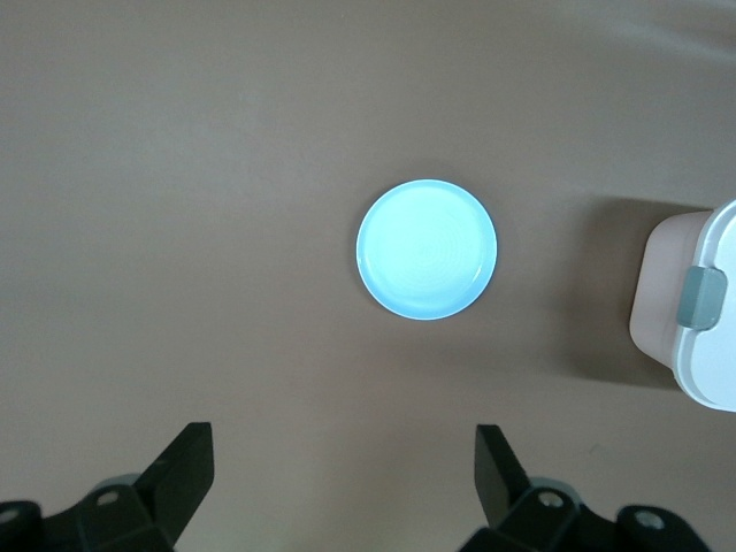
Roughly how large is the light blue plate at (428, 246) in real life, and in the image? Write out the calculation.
Physical span ≈ 18.4 cm
Edge pixels: (426, 179), (426, 319)
Span in the image = 319 − 179 = 140 px
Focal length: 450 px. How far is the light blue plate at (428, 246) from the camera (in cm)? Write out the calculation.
Depth = focal length × physical span ÷ span in the image = 450 × 18.4 ÷ 140 = 59.1 cm
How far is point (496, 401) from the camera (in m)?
0.635
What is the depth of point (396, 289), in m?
0.607
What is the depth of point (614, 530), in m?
0.100
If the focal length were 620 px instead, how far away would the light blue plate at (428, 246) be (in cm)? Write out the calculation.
Depth = focal length × physical span ÷ span in the image = 620 × 18.4 ÷ 140 = 81.5 cm
